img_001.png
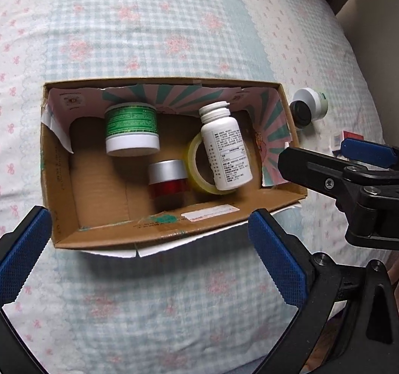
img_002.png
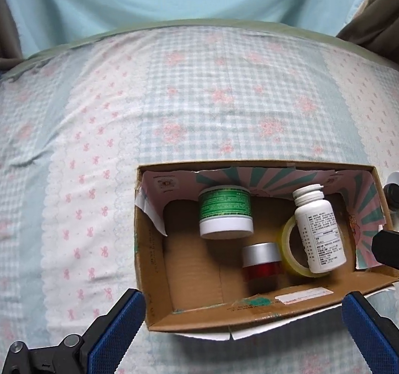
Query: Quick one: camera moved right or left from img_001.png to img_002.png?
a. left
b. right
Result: a. left
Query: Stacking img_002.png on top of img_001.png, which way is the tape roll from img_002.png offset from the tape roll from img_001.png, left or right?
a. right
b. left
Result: a. right
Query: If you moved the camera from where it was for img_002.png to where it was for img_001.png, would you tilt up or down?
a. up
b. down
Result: b. down
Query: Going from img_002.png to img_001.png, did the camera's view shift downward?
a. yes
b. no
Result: a. yes
